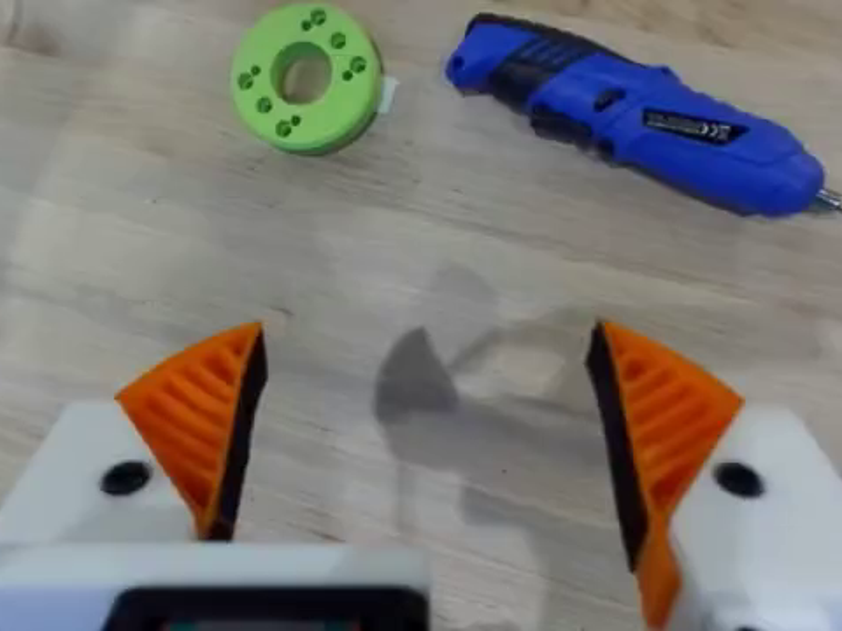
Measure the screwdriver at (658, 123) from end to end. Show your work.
Physical size ≈ 22.5 cm
Edge pixels: (459, 41), (840, 199)
Size in the image = √((840 − 459)² + (199 − 41)²) = 412 px
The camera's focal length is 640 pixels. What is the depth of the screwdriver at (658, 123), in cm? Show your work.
Depth = focal length × physical size / size in the image = 640 × 22.5 / 412 = 35.0 cm
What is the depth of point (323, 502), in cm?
39.0
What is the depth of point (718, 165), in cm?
31.8
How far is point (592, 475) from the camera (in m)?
0.369
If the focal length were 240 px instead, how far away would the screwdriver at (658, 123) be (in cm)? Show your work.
Depth = focal length × physical size / size in the image = 240 × 22.5 / 412 = 13.1 cm
